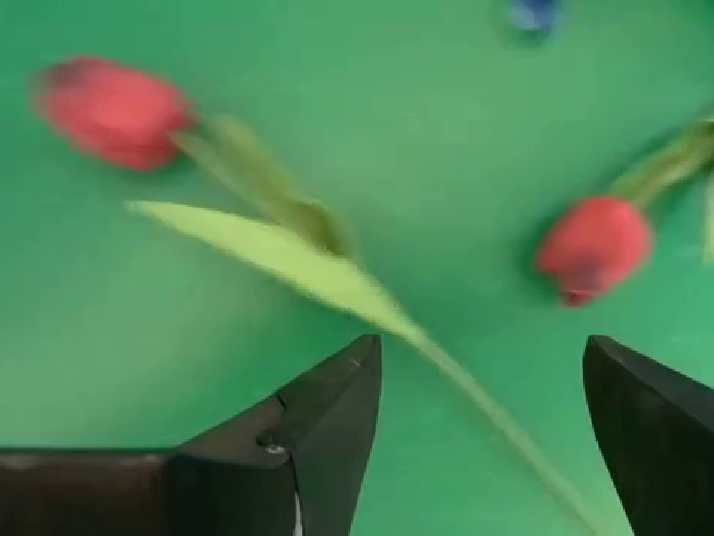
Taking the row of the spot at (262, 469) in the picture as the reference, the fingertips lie above it.
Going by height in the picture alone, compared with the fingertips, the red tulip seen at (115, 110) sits higher.
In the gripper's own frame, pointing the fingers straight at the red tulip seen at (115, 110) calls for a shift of 11.2 cm to the left and 5.2 cm up.
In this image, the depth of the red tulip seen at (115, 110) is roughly 15.7 cm.
